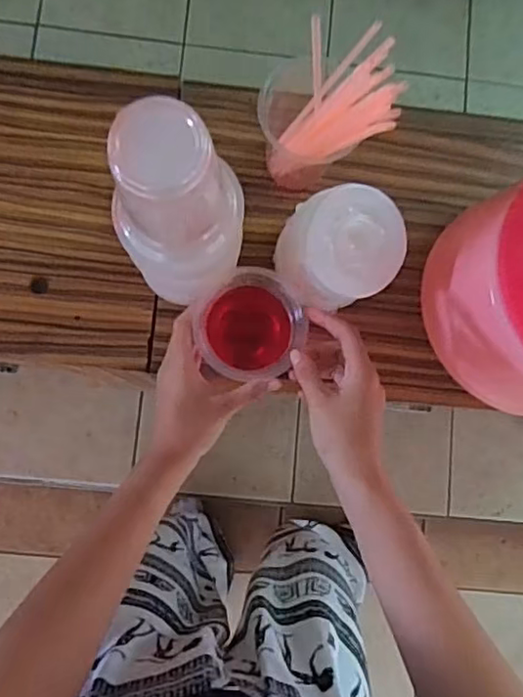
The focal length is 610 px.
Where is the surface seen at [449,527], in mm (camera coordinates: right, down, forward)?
(389, 370, 1283)

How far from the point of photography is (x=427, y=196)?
24.07 inches

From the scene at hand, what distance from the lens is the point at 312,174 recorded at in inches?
23.28

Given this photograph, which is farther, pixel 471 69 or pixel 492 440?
pixel 471 69

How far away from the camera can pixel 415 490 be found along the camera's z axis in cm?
119.5

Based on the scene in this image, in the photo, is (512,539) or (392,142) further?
(512,539)

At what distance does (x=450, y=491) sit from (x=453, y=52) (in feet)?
3.032

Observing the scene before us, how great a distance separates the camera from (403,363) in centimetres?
60.7

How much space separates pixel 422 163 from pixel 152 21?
94.0 cm

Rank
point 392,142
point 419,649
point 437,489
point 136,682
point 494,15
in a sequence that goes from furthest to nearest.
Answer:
point 494,15, point 437,489, point 392,142, point 136,682, point 419,649

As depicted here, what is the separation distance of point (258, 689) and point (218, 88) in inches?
20.84

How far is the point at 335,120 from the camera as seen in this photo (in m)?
0.490

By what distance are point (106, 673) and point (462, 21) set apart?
1393mm

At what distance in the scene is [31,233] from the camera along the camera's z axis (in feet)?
1.902

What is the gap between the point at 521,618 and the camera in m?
1.313

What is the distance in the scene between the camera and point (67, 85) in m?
0.604

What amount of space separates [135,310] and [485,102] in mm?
1085

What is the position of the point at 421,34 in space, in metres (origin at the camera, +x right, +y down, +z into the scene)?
(0.340, -0.666, 1.277)

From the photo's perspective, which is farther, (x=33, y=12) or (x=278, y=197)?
(x=33, y=12)

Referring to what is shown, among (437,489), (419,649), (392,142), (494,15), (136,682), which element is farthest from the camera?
(494,15)

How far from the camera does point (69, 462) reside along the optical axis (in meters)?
1.191

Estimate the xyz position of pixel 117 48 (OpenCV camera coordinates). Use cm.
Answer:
(-30.4, -63.6, 126.6)

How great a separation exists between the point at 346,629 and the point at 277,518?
26.08 inches
